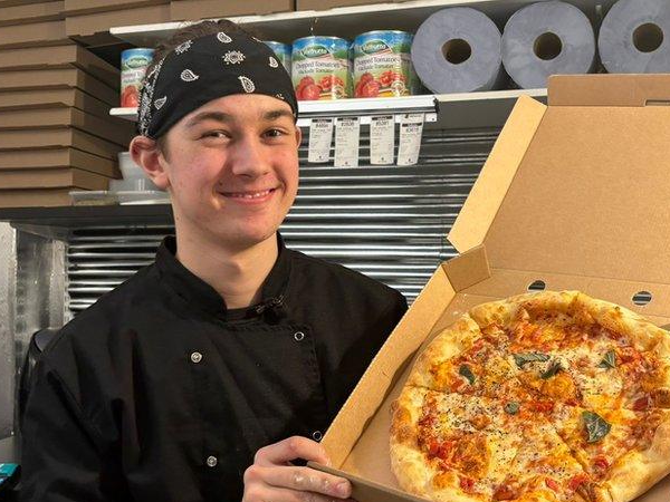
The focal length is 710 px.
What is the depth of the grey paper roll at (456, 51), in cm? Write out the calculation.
Edges: (411, 50), (502, 50)
Actual span ~ 29.1 cm
Span in the image = 502 - 411 = 91 px
Depth = focal length * actual span / span in the image = 710 * 29.1 / 91 = 227.0 cm
